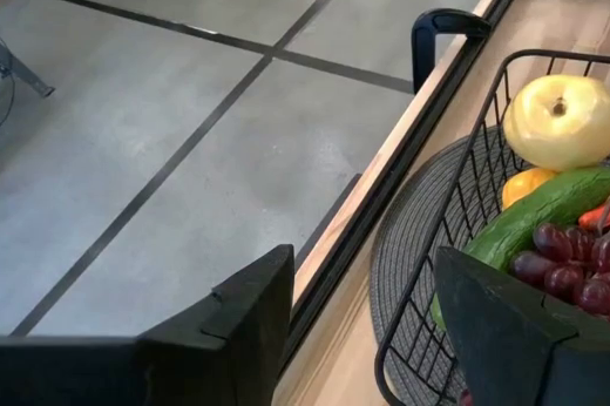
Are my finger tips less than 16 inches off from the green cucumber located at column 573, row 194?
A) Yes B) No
A) Yes
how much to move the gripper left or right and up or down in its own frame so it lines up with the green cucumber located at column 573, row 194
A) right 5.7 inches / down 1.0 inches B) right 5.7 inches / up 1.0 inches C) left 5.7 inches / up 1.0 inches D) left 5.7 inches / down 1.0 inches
A) right 5.7 inches / down 1.0 inches
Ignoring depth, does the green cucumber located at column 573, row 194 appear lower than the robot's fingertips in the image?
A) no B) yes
A) no
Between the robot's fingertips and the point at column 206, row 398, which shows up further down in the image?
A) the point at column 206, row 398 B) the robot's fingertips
A) the point at column 206, row 398
